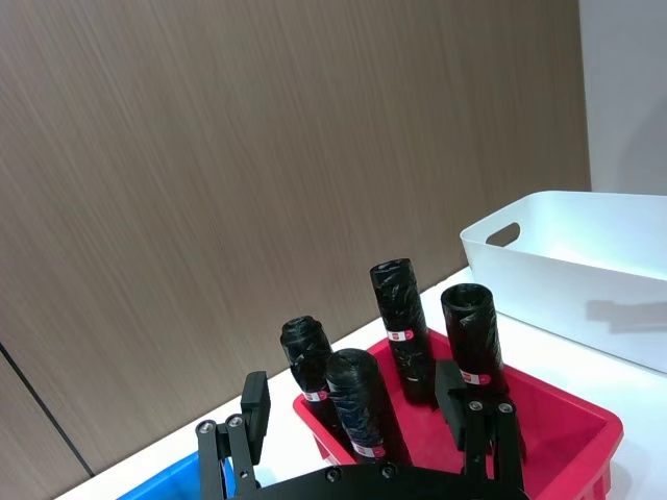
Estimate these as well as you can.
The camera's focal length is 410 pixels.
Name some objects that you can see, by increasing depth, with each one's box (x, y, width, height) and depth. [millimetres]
- black plastic bag roll: [326, 349, 86, 116], 288 mm
- black plastic bag roll: [441, 283, 68, 110], 321 mm
- red plastic basket: [294, 330, 329, 170], 334 mm
- black plastic bag roll: [280, 316, 72, 136], 371 mm
- white plastic bin: [461, 192, 206, 181], 415 mm
- black plastic bag roll: [370, 258, 66, 147], 420 mm

